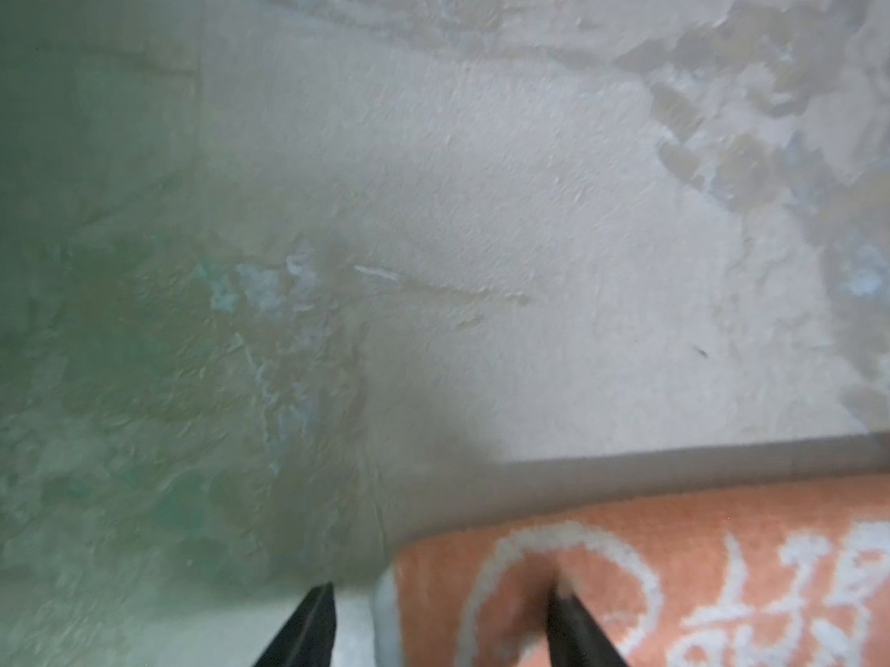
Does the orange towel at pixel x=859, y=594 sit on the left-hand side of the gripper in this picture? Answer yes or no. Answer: No.
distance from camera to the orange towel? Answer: Its depth is about 0.104 m.
